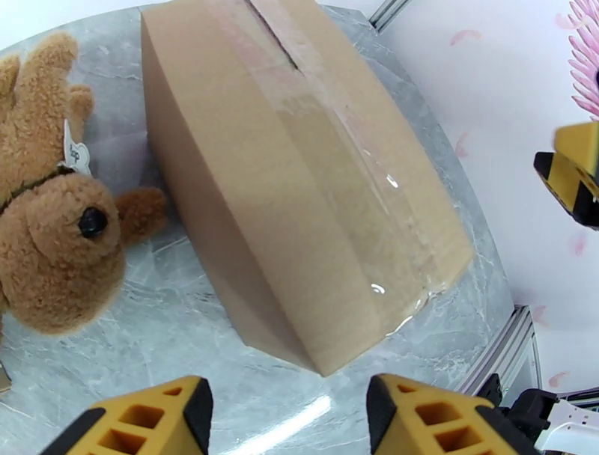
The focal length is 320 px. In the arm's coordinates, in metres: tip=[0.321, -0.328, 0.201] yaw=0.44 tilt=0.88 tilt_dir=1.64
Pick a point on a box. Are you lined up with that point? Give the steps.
Box: at (321, 220)
Going straight down, the gripper lands at: (205, 350)
Error right in the picture ≈ 0.022 m
Error up in the picture ≈ 0.067 m
Picture right, in the arm's axes = (cos(yaw), sin(yaw)) = (cos(0.44), sin(0.44)) = (0.905, 0.426)
Picture up, in the arm's axes = (-sin(yaw), cos(yaw)) = (-0.426, 0.905)
Move = error right * picture right + error up * picture up = 0.022 * (0.905, 0.426) + 0.067 * (-0.426, 0.905) = (-0.009, 0.070) m
Target = tip + move = (0.321, -0.328) + (-0.009, 0.070) = (0.312, -0.258) m
Length of the move = sqrt((-0.009)^2 + 0.070^2) = 0.071 m
Lined up (within 0.02 m)? 0.071 >= 0.02, so no
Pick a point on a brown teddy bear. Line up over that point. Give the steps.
Brown teddy bear: at (65, 230)
Going straight down, the gripper lands at: (205, 350)
Error right in the picture ≈ -0.105 m
Error up in the picture ≈ 0.063 m
Picture right, in the arm's axes = (cos(yaw), sin(yaw)) = (cos(0.44), sin(0.44)) = (0.905, 0.426)
Picture up, in the arm's axes = (-sin(yaw), cos(yaw)) = (-0.426, 0.905)
Move = error right * picture right + error up * picture up = -0.105 * (0.905, 0.426) + 0.063 * (-0.426, 0.905) = (-0.122, 0.012) m
Target = tip + move = (0.321, -0.328) + (-0.122, 0.012) = (0.199, -0.316) m
Length of the move = sqrt((-0.122)^2 + 0.012^2) = 0.123 m
Lined up already (within 0.02 m)? 0.123 >= 0.02, so no
